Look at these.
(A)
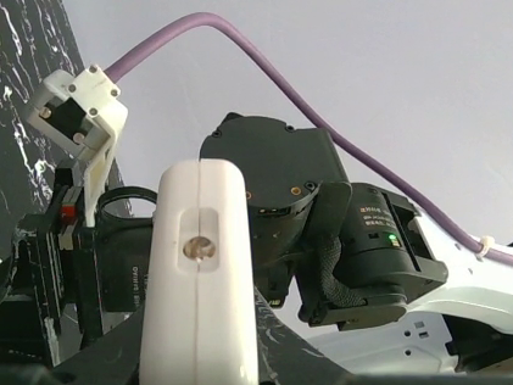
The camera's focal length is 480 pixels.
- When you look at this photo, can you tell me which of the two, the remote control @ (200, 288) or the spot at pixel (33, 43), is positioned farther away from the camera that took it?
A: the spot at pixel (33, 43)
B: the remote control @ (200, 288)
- A
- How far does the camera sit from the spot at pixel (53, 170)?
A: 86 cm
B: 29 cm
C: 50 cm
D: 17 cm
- C
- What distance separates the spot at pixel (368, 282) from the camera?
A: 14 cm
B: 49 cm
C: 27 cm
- C
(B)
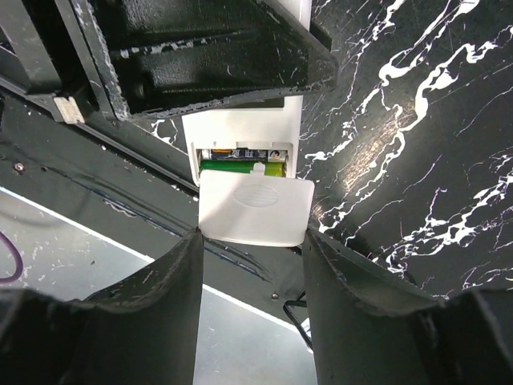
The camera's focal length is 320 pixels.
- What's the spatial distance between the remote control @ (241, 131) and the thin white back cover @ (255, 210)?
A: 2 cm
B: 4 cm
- B
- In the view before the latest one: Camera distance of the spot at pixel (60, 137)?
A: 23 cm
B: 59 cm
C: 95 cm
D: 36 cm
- A
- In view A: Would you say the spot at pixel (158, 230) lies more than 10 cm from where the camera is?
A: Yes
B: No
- B
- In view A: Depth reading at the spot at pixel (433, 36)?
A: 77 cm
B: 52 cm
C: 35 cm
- A
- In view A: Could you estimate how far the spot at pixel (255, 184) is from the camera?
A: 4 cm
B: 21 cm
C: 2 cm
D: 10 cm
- B
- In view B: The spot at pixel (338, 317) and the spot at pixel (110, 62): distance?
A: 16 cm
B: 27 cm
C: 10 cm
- C
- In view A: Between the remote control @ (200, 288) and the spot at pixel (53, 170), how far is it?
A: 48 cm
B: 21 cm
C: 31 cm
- A
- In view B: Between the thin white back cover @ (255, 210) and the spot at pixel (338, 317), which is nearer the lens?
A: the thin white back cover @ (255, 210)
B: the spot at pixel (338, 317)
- B
